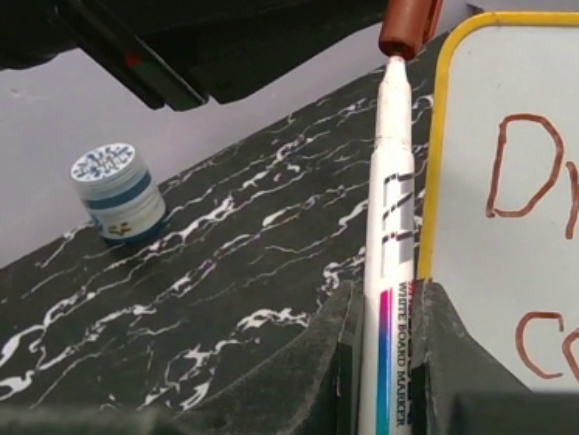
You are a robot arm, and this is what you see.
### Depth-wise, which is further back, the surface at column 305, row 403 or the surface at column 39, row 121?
surface at column 39, row 121

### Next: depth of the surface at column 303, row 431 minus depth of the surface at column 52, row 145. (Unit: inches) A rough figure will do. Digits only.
-25

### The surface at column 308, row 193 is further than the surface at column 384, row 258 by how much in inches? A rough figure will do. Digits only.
20

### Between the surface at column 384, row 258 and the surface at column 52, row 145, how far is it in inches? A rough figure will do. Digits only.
25

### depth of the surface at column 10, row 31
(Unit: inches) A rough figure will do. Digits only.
9

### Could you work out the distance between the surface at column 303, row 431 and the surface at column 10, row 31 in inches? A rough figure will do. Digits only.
7

